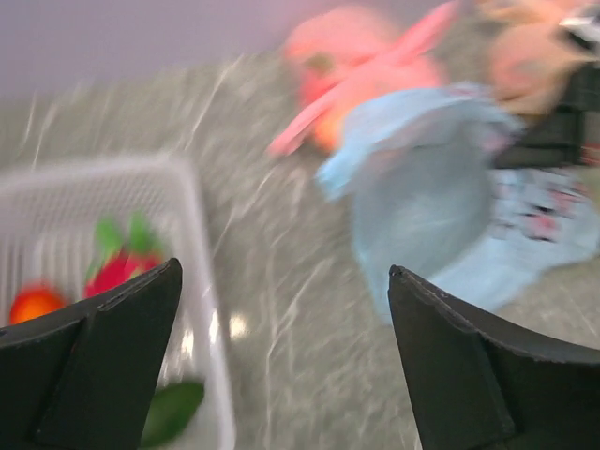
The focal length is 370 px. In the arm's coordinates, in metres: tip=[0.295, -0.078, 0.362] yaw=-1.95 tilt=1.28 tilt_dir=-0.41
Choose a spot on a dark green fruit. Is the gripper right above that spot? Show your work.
Dark green fruit: pixel (175, 402)
Spot straight below the gripper: (266, 347)
Offset right in the image ≈ -0.095 m
Offset up in the image ≈ -0.064 m
Image right, in the arm's axes = (cos(yaw), sin(yaw)) = (cos(-1.95), sin(-1.95)) = (-0.370, -0.929)
Image up, in the arm's axes = (-sin(yaw), cos(yaw)) = (0.929, -0.370)
Move = offset right * image right + offset up * image up = -0.095 * (-0.370, -0.929) + (-0.064) * (0.929, -0.370) = (-0.024, 0.112) m
New position = tip + move = (0.295, -0.078) + (-0.024, 0.112) = (0.271, 0.034) m
Length of the move = sqrt((-0.024)^2 + 0.112^2) = 0.115 m
Lined up (within 0.02 m)? 0.115 >= 0.02, so no
